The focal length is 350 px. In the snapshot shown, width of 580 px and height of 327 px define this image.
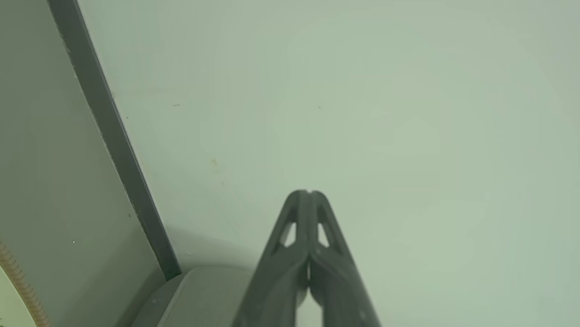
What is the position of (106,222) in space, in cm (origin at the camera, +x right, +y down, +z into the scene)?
(-36.7, 11.9, 70.1)

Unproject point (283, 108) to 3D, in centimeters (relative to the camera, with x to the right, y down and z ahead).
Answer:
(-0.8, -9.6, 62.3)

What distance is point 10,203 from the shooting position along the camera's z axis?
50.8 cm

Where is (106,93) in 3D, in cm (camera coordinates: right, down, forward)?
(-33.8, -12.8, 65.9)

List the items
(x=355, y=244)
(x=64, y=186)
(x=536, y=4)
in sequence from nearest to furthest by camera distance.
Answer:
(x=536, y=4) < (x=64, y=186) < (x=355, y=244)

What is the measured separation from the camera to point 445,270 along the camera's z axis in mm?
730

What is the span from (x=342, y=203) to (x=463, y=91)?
11.66 inches

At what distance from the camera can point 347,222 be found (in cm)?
71.2

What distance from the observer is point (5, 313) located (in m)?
0.37

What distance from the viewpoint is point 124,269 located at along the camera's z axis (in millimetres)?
739

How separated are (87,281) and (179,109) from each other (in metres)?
0.36

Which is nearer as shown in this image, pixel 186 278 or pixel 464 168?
pixel 464 168

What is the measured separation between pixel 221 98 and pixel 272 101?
3.61 inches

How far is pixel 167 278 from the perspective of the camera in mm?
867

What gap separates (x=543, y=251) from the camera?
0.66 metres

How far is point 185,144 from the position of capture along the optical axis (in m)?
0.69

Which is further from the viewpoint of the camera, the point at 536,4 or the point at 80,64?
the point at 80,64

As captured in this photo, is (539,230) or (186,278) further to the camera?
(186,278)

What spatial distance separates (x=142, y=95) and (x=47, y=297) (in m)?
0.38

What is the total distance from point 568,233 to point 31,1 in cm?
102.9

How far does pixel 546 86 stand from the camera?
0.53 meters

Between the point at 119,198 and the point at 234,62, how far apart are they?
1.278 feet

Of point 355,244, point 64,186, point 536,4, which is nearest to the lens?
point 536,4
